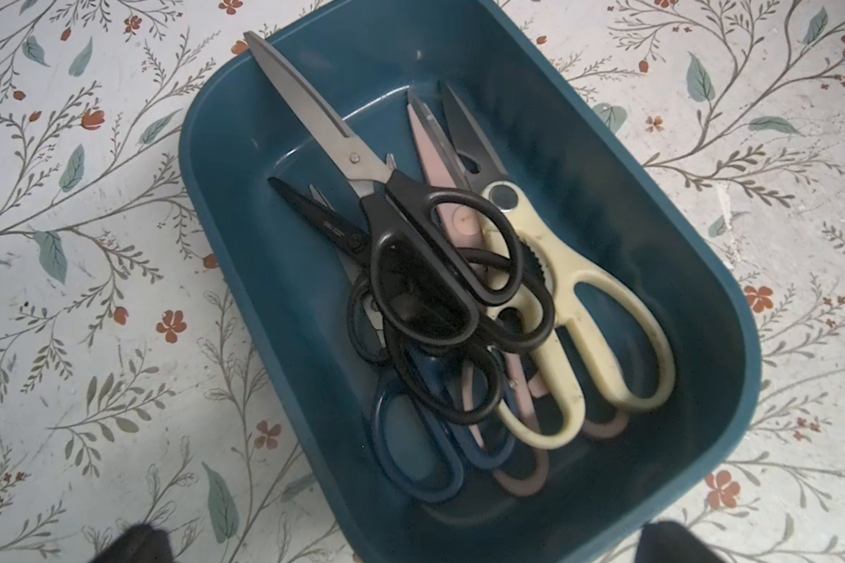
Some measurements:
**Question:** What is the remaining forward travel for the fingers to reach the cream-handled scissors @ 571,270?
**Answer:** 146 mm

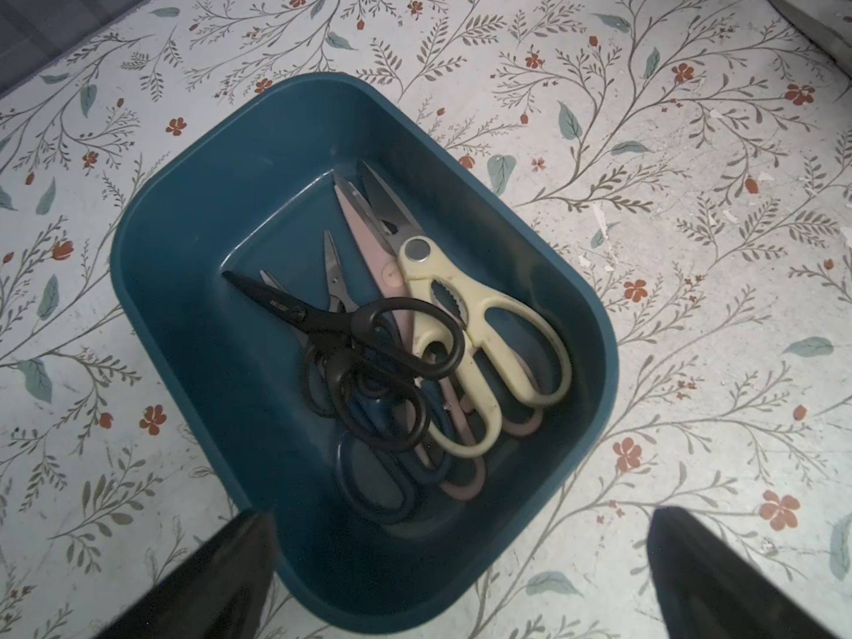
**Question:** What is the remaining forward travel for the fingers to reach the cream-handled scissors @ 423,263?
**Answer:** 156 mm

